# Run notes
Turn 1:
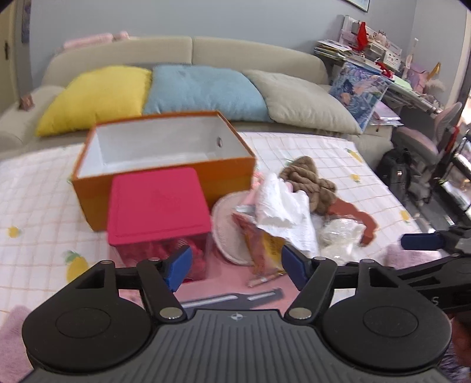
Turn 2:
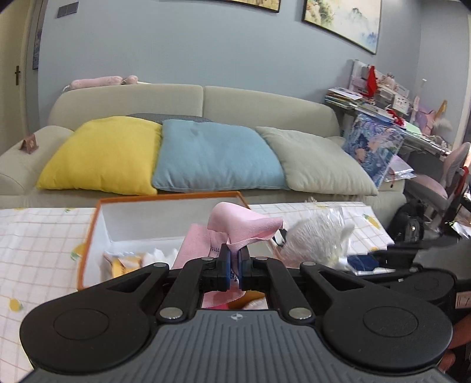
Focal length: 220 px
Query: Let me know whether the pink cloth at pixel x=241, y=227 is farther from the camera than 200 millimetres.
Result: No
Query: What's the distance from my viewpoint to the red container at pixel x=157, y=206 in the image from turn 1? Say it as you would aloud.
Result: Two hundred forty-one millimetres
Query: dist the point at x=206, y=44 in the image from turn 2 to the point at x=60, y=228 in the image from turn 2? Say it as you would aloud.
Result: One thousand two hundred sixty-eight millimetres
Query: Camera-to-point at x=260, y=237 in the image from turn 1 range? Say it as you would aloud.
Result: Three hundred two millimetres
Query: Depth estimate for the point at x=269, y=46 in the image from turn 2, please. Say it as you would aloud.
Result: One thousand two hundred one millimetres
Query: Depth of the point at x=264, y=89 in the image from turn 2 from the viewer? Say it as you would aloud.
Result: One thousand three hundred fifty-nine millimetres
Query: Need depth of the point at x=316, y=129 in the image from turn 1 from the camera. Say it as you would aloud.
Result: Seven hundred sixty-six millimetres
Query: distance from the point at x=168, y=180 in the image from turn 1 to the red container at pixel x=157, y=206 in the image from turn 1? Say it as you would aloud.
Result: Forty-six millimetres
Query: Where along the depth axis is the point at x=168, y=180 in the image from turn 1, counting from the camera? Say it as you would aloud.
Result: Two hundred seventy-five millimetres
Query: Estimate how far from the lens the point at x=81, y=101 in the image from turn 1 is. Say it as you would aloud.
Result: Five hundred twenty-three millimetres
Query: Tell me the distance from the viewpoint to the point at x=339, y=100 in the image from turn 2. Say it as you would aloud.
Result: One thousand three hundred fifty-one millimetres
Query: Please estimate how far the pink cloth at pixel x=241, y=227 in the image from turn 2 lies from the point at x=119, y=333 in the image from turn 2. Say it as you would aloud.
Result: One hundred four millimetres
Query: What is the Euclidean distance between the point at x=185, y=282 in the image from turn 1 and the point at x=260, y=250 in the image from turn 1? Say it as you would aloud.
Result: One hundred nineteen millimetres
